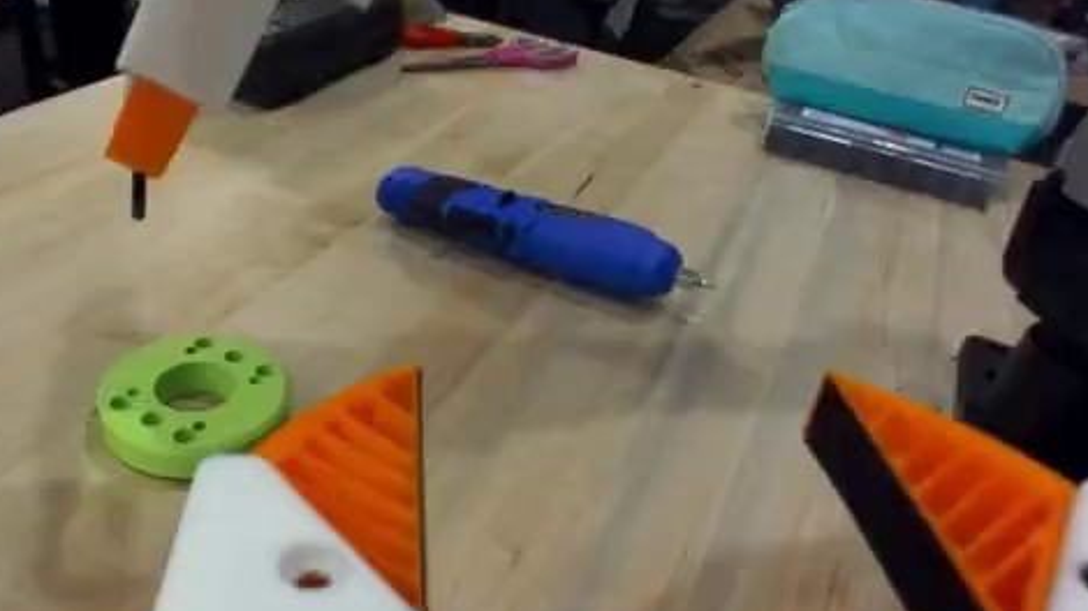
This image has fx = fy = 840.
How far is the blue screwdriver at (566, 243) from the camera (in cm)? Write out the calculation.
Physical span: about 22.8 cm
Endpoints: (381, 188), (709, 286)
Span in pixels = sqrt((709 - 381)^2 + (286 - 188)^2) = 342 px
Distance = focal length * physical span / span in pixels = 840 * 22.8 / 342 = 56.0 cm
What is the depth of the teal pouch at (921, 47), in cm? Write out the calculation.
Physical span: about 11.4 cm
Endpoints: (901, 128), (933, 0)
Span in pixels = sqrt((933 - 901)^2 + (128 - 0)^2) = 132 px
Distance = focal length * physical span / span in pixels = 840 * 11.4 / 132 = 72.5 cm
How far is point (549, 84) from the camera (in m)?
0.847
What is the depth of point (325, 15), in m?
0.752
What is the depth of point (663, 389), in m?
0.470
